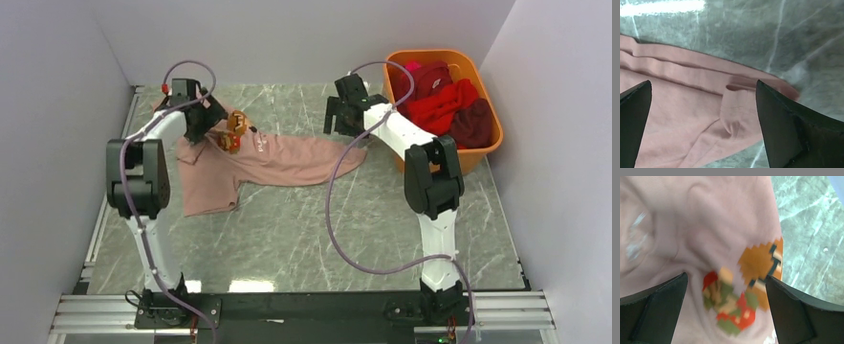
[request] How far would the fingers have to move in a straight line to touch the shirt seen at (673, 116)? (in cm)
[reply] 9.3 cm
